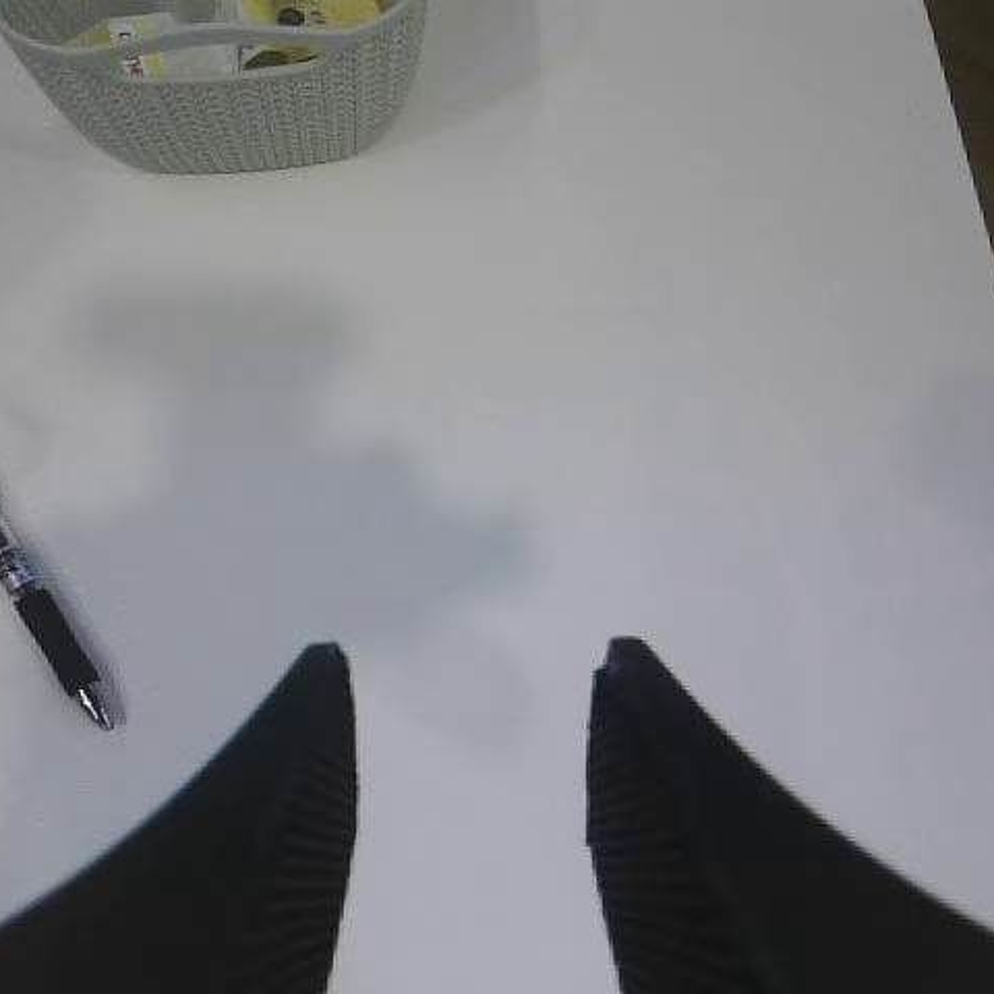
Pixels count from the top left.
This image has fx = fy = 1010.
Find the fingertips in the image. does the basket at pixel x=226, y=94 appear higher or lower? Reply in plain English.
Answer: The basket at pixel x=226, y=94 is higher in the image.
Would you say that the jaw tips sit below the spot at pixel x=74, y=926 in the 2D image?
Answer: No.
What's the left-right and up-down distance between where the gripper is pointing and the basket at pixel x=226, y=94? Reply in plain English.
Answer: Roughly 7.7cm to the left and 4.2cm up.
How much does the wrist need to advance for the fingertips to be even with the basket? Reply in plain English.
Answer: The basket: 27.0cm.
